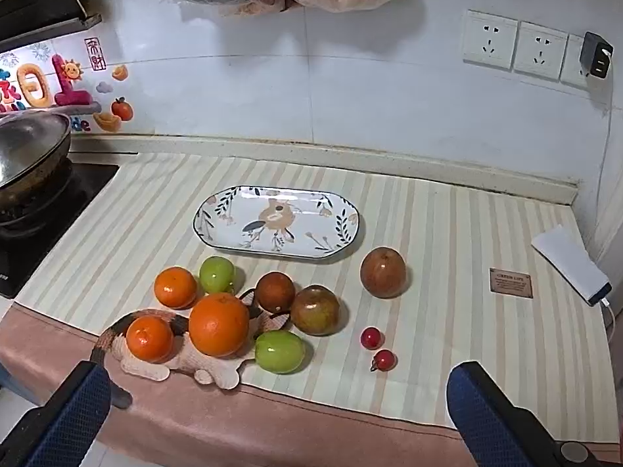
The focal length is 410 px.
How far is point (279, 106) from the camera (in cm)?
74.4
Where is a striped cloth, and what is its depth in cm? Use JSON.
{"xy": [545, 352], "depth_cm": 46.8}
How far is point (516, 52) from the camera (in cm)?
51.7
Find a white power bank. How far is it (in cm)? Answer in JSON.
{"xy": [568, 257], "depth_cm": 56.5}
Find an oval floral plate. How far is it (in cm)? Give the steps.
Position in the image: (250, 219)
Edge pixels: (195, 215), (358, 228)
Size in pixels = sqrt((358 - 195)^2 + (228 - 215)^2) = 164 px
Actual size ≈ 27.6 cm
Depth = focal length * actual size / size in pixels = 410 * 27.6 / 164 = 69.0 cm
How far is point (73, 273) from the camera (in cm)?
65.5
